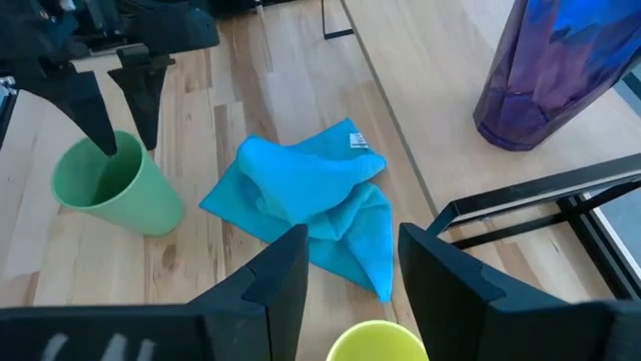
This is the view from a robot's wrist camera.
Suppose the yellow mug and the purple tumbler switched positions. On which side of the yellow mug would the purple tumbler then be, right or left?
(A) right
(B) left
B
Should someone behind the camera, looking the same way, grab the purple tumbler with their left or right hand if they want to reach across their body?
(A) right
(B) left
B
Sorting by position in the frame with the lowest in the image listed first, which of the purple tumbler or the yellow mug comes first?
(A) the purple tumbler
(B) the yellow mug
B
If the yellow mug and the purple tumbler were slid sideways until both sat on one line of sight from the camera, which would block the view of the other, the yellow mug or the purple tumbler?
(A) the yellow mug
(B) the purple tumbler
B
